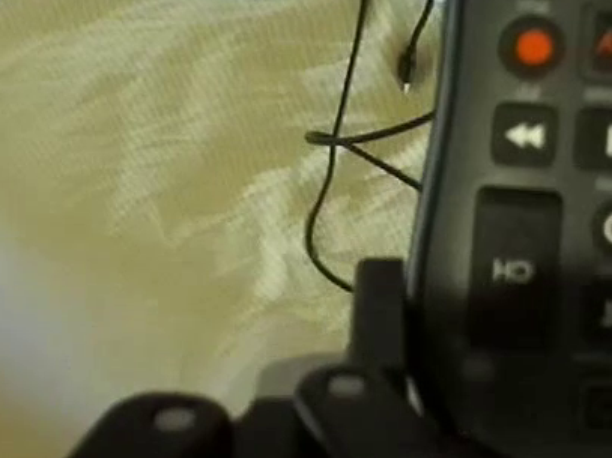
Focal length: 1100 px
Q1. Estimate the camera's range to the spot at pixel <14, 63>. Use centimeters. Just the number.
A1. 88.9

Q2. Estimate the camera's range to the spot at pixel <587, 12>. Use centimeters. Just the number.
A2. 13.3

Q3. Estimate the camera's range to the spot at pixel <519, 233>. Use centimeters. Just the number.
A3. 13.6

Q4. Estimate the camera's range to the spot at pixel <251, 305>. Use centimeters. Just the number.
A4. 98.8

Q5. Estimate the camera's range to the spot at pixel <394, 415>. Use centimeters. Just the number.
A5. 11.8

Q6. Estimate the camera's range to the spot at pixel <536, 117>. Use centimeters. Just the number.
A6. 13.4

